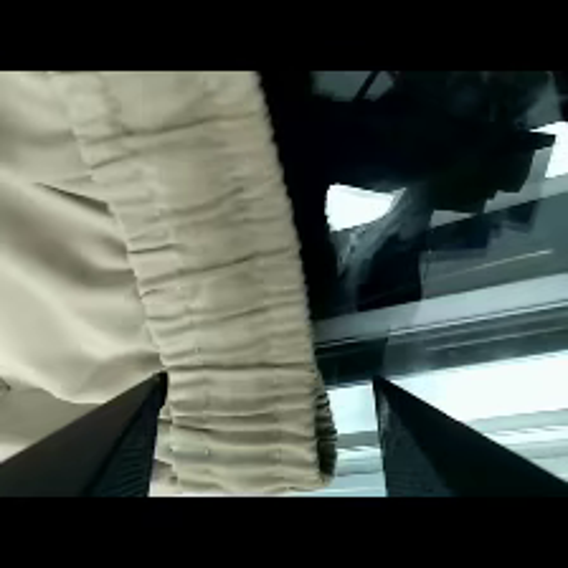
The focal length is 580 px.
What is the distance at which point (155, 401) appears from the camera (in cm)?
16.0

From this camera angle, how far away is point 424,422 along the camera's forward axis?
0.13 meters

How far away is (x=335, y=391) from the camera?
0.765 ft

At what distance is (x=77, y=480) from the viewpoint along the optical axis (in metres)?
0.11

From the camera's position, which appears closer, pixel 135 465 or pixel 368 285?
pixel 135 465

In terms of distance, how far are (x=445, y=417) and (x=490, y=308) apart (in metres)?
0.07

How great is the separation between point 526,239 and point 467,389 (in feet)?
0.21

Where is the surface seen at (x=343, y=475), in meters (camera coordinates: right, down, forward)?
(0.043, 0.071, 0.257)

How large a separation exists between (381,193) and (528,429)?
11.3cm

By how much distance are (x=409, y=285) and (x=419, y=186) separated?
1.44 inches

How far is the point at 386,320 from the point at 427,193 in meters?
0.05

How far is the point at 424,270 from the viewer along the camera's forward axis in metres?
0.19

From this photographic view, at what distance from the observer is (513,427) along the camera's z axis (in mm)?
223

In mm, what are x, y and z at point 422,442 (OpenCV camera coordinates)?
(39, 28, 129)

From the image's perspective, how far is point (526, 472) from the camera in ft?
0.36

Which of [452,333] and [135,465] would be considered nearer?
[135,465]

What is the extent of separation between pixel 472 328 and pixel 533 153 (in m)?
0.07

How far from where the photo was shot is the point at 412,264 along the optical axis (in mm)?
192

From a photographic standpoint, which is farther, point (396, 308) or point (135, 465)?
point (396, 308)

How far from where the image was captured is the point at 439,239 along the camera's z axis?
0.606ft

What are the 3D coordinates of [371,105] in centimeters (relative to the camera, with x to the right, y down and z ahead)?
(3.5, -5.9, 16.4)
